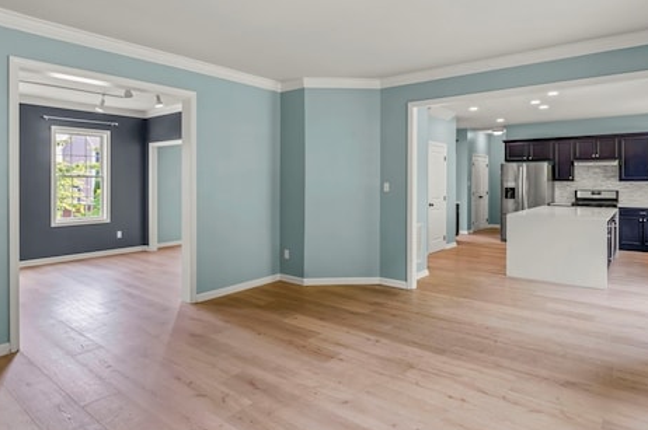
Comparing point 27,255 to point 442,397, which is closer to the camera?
point 442,397

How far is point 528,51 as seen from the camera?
412 centimetres

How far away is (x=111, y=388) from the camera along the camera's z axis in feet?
9.03

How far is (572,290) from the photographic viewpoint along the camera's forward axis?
528 centimetres

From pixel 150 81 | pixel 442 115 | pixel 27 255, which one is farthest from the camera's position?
pixel 442 115

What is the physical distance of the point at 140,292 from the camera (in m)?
5.09

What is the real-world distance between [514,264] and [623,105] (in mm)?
3766

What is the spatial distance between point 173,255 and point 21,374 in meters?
4.67

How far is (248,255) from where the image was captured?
527cm

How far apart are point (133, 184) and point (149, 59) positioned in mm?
4338

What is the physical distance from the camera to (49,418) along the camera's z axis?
7.93ft

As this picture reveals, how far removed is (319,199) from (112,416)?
3.42 m

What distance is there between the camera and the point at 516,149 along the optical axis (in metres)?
9.51

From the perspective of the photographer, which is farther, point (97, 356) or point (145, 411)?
point (97, 356)

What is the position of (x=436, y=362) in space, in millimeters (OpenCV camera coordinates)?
(831, 1081, 3222)

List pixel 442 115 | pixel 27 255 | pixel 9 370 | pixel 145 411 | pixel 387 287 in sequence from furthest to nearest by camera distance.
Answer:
pixel 442 115
pixel 27 255
pixel 387 287
pixel 9 370
pixel 145 411

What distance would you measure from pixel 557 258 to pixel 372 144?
111 inches

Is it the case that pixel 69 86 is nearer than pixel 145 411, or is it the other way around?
pixel 145 411

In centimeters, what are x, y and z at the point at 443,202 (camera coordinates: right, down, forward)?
(234, -27, 830)

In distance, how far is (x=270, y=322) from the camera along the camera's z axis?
402cm

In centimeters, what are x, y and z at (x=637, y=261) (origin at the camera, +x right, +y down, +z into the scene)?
(513, 73, 713)

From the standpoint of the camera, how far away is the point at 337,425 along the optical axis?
2.40 metres

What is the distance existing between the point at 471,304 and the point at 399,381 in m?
2.10
